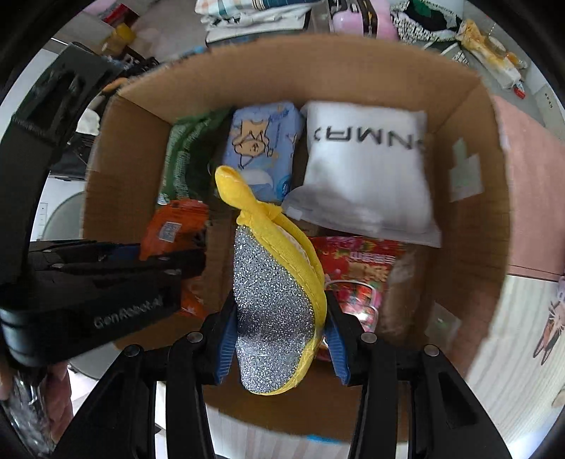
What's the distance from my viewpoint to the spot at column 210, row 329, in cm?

That's 8.3 cm.

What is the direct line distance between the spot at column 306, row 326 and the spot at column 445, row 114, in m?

I'd say 0.201 m.

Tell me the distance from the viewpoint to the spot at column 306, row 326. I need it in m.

Depth: 0.099 m.

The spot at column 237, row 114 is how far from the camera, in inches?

It's 7.8 in away.

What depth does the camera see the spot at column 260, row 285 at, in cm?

Somewhere near 10.0 cm.

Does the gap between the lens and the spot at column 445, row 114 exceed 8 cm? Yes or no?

yes

